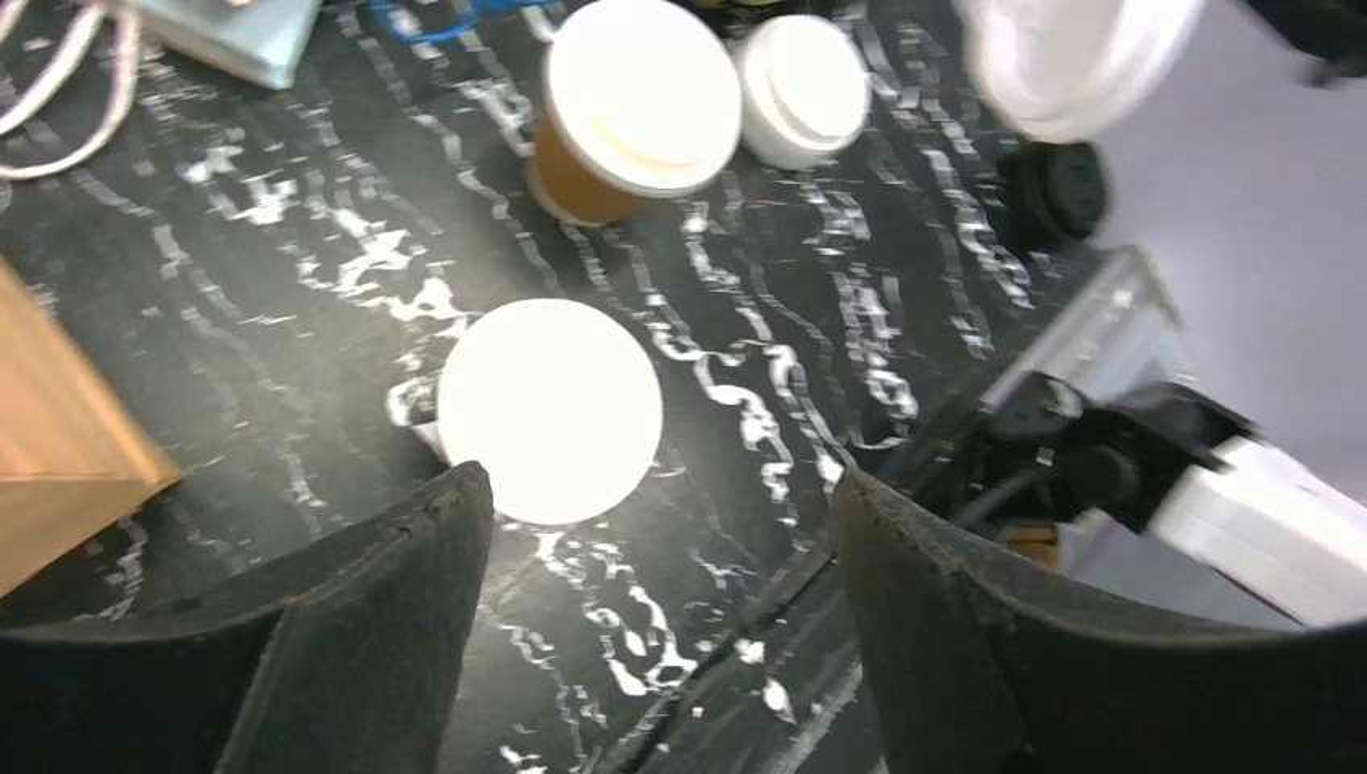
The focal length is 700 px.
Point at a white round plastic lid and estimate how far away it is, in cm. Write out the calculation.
Location: (548, 391)
Edges: (469, 328), (631, 490)
Span in pixels = √((631 - 469)² + (490 - 328)²) = 229 px
Physical span ≈ 8.9 cm
Depth = focal length × physical span / span in pixels = 700 × 8.9 / 229 = 27.2 cm
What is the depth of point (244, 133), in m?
0.317
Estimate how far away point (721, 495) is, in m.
0.407
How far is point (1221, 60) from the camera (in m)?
0.500
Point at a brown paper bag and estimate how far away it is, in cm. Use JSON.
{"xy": [58, 420], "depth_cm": 23.3}
